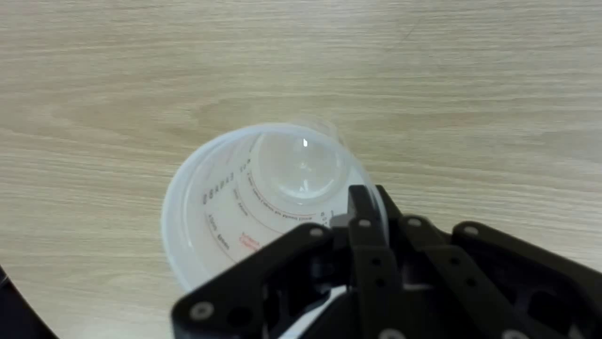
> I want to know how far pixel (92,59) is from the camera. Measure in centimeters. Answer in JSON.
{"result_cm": 30.9}
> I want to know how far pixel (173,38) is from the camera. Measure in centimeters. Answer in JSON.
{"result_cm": 29.6}
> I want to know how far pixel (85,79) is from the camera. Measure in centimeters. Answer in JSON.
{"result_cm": 31.7}
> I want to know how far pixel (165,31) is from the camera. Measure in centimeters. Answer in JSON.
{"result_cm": 29.4}
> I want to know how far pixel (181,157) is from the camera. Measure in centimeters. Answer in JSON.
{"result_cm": 33.5}
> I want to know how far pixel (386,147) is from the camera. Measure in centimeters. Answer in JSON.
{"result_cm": 30.8}
